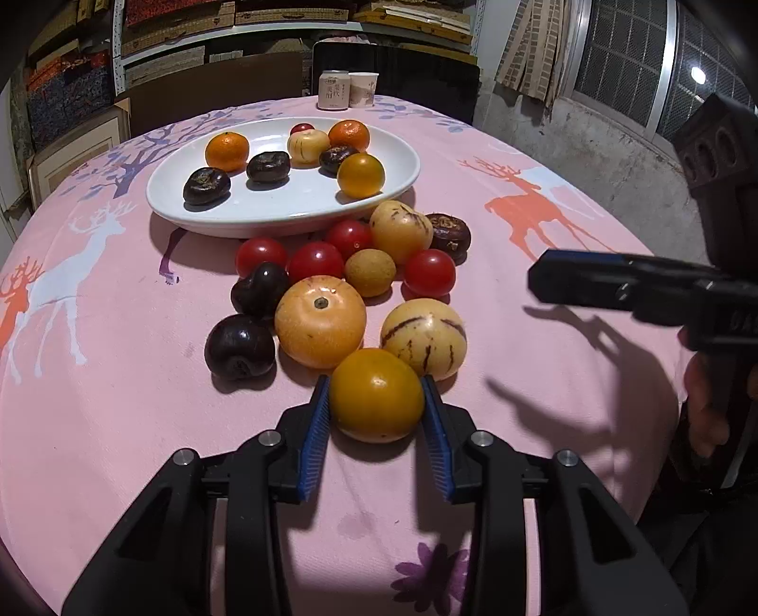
Could you tell me the width of the orange-yellow fruit seen at (374, 392)? Reply in plain English. -> Roughly 3.6cm.
how far the orange seen at (348, 131) from the dark wrinkled fruit seen at (240, 349)
Reply in plain English. -> Just about 25.3cm.
